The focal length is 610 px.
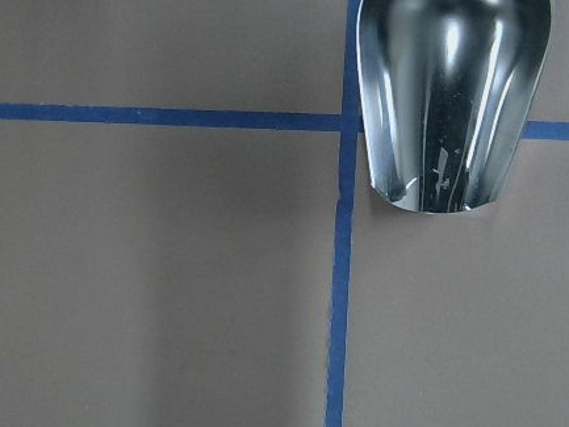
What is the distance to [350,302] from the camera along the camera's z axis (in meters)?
0.36

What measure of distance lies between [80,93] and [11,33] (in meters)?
0.06

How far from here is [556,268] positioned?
338 millimetres

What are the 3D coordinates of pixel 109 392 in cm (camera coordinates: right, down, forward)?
(-10.7, 11.0, 38.0)

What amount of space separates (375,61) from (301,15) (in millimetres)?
65

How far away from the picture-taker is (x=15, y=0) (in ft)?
1.25

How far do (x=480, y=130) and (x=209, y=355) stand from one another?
8.02 inches

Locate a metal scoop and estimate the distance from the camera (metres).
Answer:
(452, 63), 0.307 metres

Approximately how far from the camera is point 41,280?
1.258ft

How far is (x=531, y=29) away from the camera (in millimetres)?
295

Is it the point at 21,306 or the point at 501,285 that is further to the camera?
the point at 21,306

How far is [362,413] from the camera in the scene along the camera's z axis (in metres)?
0.36

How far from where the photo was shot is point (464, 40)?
0.30 m

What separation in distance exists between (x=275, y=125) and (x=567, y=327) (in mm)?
204

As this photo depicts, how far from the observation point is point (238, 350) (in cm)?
36.7

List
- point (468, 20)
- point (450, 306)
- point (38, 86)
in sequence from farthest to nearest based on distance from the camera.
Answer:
point (38, 86)
point (450, 306)
point (468, 20)

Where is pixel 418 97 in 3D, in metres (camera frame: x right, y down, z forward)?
(0.070, -0.061, 0.315)

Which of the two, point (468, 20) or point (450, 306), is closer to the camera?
point (468, 20)
